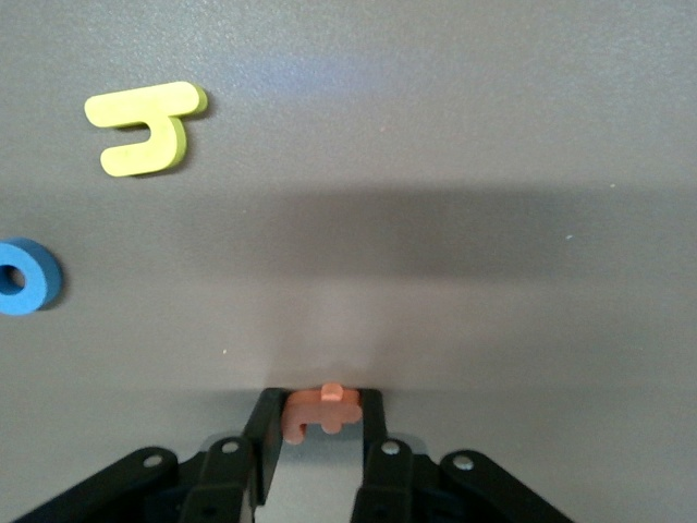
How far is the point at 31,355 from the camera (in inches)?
5.95

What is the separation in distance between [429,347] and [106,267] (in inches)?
4.51

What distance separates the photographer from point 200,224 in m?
0.138

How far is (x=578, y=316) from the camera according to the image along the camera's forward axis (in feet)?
0.474

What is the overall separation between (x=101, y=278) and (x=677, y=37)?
19.4cm

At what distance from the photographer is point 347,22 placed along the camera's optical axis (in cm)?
12.1

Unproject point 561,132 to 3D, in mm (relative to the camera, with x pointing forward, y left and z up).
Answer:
(128, -64, 40)

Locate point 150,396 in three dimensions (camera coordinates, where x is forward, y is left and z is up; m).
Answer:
(0.155, 0.074, -0.049)

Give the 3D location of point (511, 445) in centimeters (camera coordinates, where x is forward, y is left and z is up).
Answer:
(15.9, -6.1, -6.9)

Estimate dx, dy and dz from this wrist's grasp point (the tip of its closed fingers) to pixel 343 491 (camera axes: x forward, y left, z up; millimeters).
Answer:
(2, -8, -31)

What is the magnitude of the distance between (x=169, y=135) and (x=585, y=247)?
0.135m

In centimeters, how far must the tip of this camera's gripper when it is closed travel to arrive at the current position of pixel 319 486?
2.9

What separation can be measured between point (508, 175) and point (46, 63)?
0.144 metres

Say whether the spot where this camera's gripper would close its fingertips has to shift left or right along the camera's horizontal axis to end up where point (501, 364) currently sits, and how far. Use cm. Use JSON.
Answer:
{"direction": "right", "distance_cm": 6.4}

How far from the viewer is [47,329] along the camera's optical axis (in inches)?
5.84

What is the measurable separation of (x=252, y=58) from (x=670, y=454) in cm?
20.4

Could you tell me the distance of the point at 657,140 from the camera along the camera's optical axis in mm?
128

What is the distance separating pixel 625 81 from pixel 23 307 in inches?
7.90

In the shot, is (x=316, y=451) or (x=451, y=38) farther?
(x=316, y=451)

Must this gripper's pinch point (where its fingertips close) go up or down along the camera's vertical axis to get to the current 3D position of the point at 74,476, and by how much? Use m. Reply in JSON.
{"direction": "down", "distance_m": 0.025}

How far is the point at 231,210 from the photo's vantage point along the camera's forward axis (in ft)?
0.447

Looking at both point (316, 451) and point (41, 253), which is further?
point (316, 451)

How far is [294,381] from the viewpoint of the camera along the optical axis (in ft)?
0.502

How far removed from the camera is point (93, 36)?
4.83 inches
